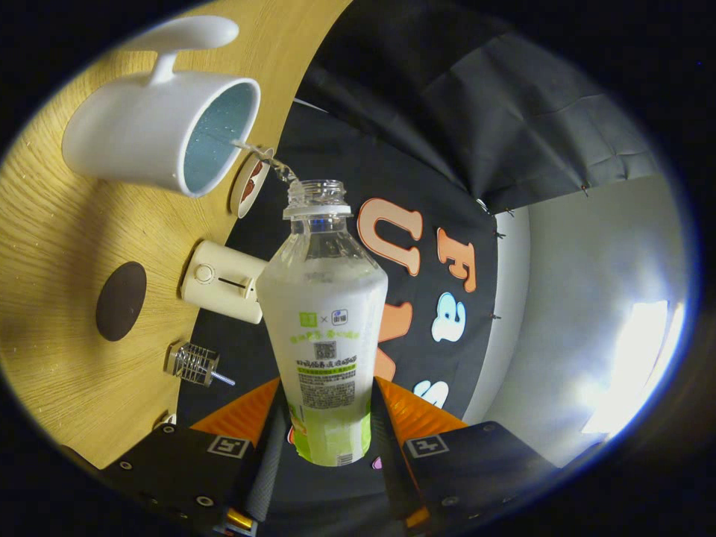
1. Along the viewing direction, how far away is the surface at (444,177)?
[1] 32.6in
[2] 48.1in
[2] 48.1in
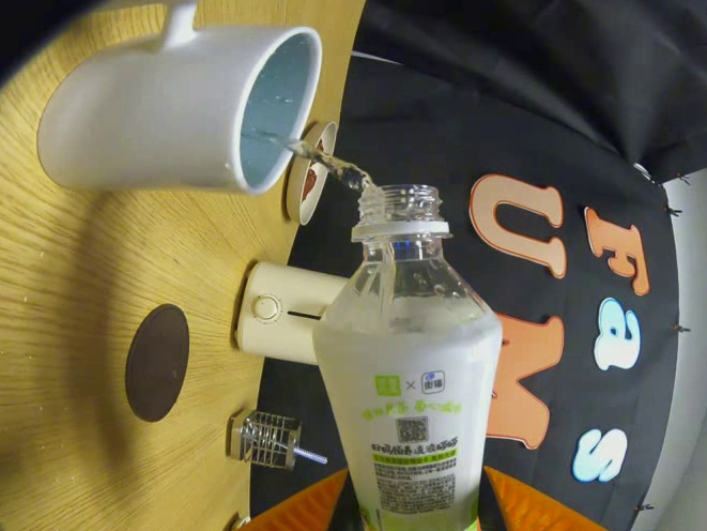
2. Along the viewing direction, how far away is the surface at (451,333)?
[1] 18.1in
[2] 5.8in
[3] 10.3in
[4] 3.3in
[4] 3.3in
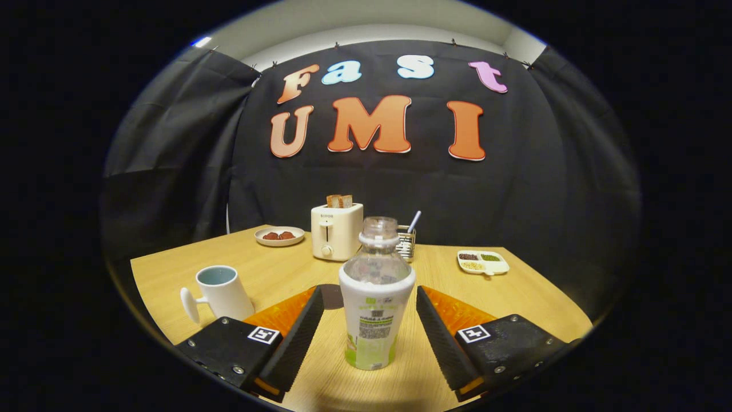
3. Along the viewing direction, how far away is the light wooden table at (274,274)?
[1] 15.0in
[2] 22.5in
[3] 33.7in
[1] 15.0in
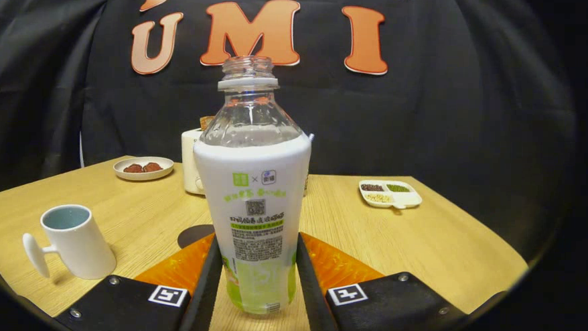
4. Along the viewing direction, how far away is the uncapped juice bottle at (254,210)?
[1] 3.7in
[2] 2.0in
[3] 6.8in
[1] 3.7in
